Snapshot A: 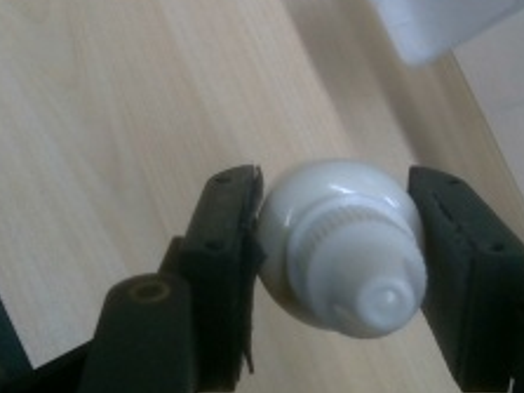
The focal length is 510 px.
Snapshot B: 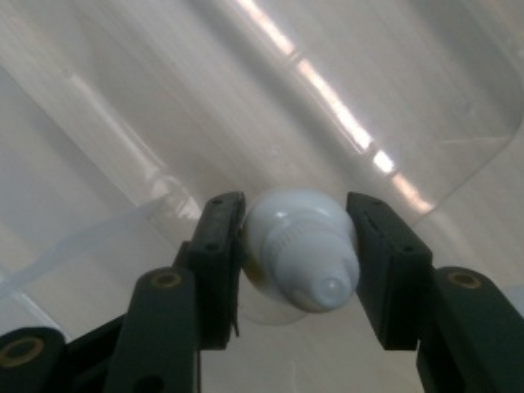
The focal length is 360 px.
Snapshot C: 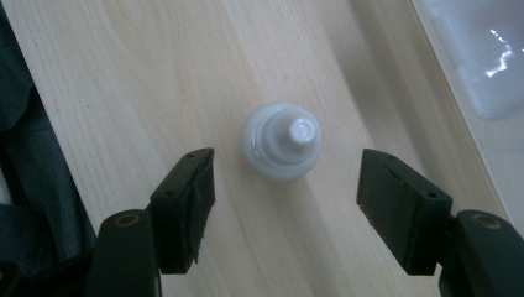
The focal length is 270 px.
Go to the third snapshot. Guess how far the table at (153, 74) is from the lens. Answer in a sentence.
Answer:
The table at (153, 74) sits about 5.7 inches away.
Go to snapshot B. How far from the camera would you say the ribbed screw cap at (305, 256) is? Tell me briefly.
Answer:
3.0 inches, roughly.
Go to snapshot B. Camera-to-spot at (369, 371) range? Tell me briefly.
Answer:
7.7 inches from the camera.
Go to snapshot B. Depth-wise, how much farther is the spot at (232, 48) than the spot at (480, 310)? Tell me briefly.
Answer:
Something like 4.0 inches.
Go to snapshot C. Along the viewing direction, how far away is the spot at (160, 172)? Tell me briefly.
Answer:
Depth: 5.6 inches.
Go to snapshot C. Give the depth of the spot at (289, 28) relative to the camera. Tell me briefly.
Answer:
Looks like 5.9 inches.
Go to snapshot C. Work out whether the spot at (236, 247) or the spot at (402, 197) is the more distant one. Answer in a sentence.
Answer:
The spot at (236, 247) is the farther one.
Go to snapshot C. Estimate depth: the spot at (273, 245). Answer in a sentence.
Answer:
I'd estimate 5.8 inches.
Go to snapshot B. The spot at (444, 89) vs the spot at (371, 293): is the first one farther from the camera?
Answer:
Yes
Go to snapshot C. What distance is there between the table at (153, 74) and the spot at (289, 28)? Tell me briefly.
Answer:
Roughly 3.1 inches.
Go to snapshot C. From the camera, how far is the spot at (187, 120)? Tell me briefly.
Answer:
Close to 5.7 inches.
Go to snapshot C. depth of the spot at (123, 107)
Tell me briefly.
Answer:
5.6 inches.
